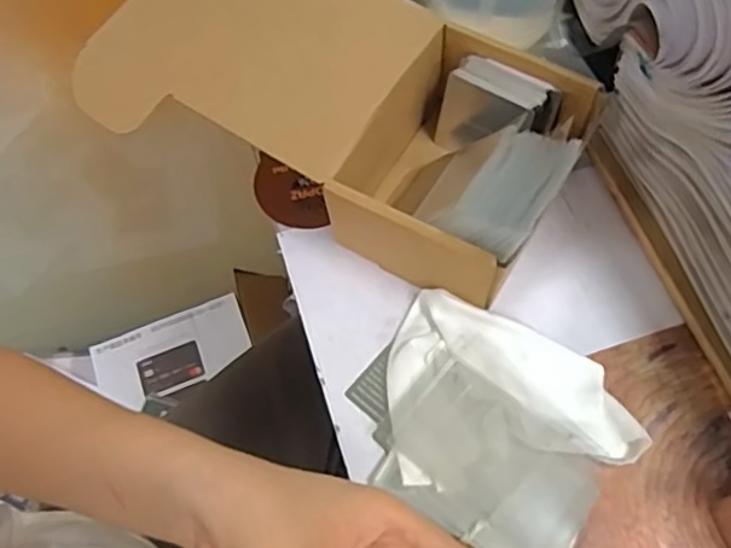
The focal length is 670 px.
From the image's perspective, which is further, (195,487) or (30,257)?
(30,257)

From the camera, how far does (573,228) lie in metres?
0.387

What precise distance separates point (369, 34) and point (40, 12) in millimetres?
518

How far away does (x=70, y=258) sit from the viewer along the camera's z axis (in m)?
1.019

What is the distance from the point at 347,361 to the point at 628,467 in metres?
0.148

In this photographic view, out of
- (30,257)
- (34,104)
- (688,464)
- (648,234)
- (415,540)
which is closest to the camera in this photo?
(415,540)

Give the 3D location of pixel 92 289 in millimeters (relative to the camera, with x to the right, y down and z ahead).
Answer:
(-415, 23, 1023)

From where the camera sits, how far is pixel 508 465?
0.316m

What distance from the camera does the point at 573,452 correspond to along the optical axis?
1.038 ft

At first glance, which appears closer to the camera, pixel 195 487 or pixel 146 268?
pixel 195 487

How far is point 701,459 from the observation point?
32.4 centimetres

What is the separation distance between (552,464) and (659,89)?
18.5 centimetres

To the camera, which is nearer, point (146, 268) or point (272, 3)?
point (272, 3)

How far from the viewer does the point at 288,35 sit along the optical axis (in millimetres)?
382

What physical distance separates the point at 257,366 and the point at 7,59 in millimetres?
468

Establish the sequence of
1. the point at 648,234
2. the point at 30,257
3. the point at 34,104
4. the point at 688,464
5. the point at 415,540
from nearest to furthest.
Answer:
the point at 415,540
the point at 688,464
the point at 648,234
the point at 34,104
the point at 30,257

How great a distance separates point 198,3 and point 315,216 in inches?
5.36

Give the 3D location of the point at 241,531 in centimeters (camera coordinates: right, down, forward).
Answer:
(-5.0, 10.4, 27.1)

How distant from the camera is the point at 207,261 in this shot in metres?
1.043

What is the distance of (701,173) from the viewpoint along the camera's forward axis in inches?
12.35

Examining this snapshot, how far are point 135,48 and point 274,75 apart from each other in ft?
0.248

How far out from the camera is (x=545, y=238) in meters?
0.385

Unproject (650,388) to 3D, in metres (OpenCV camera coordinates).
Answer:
(0.145, 0.058, 0.341)
